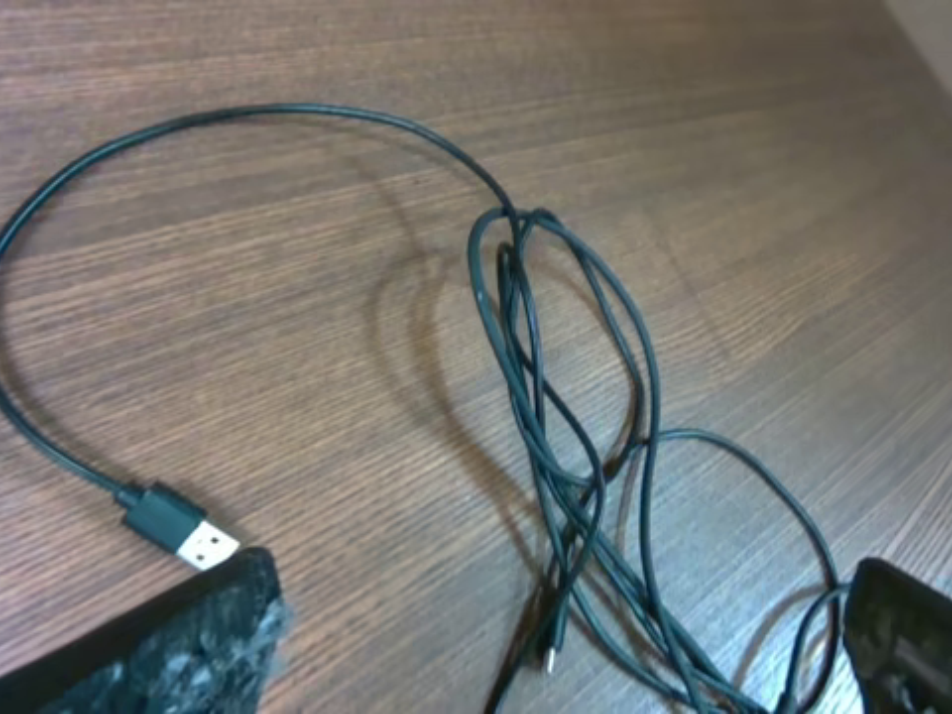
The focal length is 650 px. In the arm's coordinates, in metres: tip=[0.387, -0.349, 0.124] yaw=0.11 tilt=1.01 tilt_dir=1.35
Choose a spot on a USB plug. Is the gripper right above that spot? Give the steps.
USB plug: pixel (163, 516)
Spot straight below the gripper: (371, 638)
Offset right in the picture: about -0.064 m
Offset up in the picture: about 0.028 m
Picture right, in the arm's axes = (cos(yaw), sin(yaw)) = (cos(0.11), sin(0.11)) = (0.994, 0.110)
Picture up, in the arm's axes = (-sin(yaw), cos(yaw)) = (-0.110, 0.994)
Move = offset right * picture right + offset up * picture up = -0.064 * (0.994, 0.110) + 0.028 * (-0.110, 0.994) = (-0.067, 0.021) m
New position = tip + move = (0.387, -0.349) + (-0.067, 0.021) = (0.320, -0.328) m
Distance to move = sqrt((-0.067)^2 + 0.021^2) = 0.070 m
Lined up (within 0.02 m)? 0.070 >= 0.02, so no
